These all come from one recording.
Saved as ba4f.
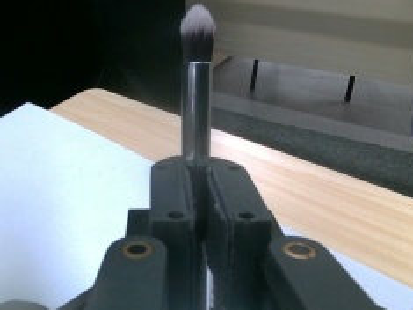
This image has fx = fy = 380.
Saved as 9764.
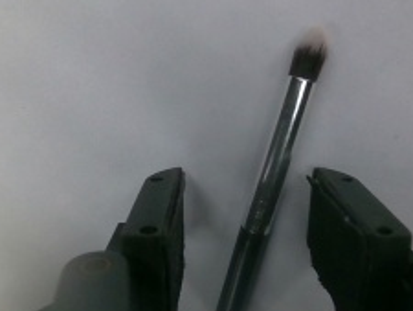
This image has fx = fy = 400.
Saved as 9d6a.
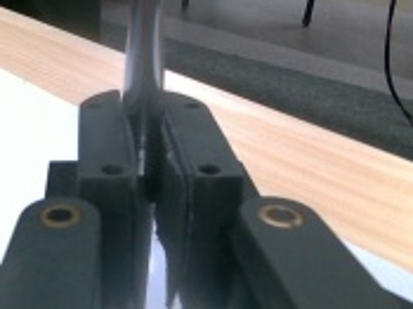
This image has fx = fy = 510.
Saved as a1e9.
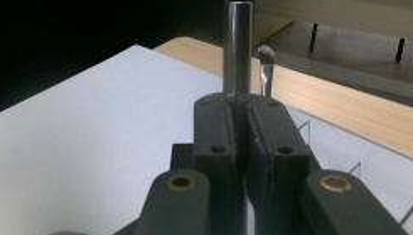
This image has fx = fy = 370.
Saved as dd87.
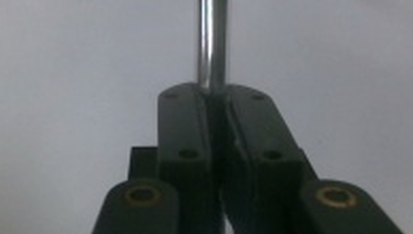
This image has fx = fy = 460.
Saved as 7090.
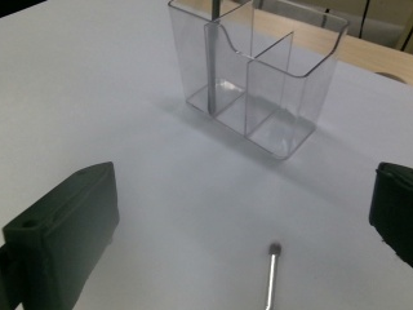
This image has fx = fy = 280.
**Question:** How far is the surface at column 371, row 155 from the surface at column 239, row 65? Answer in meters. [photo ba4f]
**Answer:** A string stretched from the surface at column 371, row 155 to the surface at column 239, row 65 would measure 0.91 m.

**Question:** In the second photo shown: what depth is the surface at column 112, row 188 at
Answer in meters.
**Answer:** The depth of the surface at column 112, row 188 is 0.11 m.

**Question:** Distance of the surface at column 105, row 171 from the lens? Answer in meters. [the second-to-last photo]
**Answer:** The z-distance from the camera to the surface at column 105, row 171 is 0.18 m.

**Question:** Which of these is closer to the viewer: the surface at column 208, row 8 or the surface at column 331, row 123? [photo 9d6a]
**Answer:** Of the surface at column 208, row 8 and the surface at column 331, row 123, the one in front from the camera's view is the surface at column 331, row 123.

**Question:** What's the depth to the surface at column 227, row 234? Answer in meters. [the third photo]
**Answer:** The surface at column 227, row 234 is at a depth of 0.08 m.

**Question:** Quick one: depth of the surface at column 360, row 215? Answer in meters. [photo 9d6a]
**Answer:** Seen from the camera, the surface at column 360, row 215 lies at a depth of 0.34 m.

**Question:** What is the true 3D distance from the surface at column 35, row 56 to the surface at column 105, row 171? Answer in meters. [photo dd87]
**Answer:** Taking depth into account, the surface at column 35, row 56 and the surface at column 105, row 171 are 0.06 m apart.

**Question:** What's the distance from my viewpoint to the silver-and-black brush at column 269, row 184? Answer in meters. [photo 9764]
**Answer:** The range from the camera to the silver-and-black brush at column 269, row 184 is 0.10 m.

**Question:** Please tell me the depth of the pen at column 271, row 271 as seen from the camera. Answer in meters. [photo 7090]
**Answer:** The distance from the camera to the pen at column 271, row 271 comes out to 0.18 m.

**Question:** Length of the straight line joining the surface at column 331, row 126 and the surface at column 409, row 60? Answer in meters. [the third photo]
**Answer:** The real-world distance between the surface at column 331, row 126 and the surface at column 409, row 60 is approximately 0.39 m.

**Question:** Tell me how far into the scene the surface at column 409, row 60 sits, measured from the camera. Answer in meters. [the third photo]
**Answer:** Seen from the camera, the surface at column 409, row 60 lies at a depth of 1.62 m.

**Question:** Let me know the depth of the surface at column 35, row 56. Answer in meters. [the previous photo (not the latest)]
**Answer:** The distance between the lens and the surface at column 35, row 56 is 0.19 m.

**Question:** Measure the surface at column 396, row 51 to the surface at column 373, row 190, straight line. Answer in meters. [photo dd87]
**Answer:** Going straight from the surface at column 396, row 51 to the surface at column 373, row 190 covers 0.05 m.

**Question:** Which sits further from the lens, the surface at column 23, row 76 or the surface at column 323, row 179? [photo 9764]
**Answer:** Of the surface at column 323, row 179 and the surface at column 23, row 76, the one farther from the camera is the surface at column 23, row 76.

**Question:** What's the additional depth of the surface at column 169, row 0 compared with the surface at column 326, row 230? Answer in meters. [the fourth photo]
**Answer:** Relative to the surface at column 326, row 230, the surface at column 169, row 0 is further back by 1.14 m.

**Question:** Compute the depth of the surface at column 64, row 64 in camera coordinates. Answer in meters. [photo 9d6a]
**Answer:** The surface at column 64, row 64 is at a depth of 0.44 m.

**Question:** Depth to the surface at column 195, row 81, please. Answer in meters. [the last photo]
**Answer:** The distance from the camera to the surface at column 195, row 81 is 0.26 m.

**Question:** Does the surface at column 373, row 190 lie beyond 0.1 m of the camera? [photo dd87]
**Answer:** yep

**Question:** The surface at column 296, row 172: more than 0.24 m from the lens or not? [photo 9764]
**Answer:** nope

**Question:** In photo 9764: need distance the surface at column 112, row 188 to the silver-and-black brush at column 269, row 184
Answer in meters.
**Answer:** The vector from the surface at column 112, row 188 to the silver-and-black brush at column 269, row 184 has a length of 0.04 m.

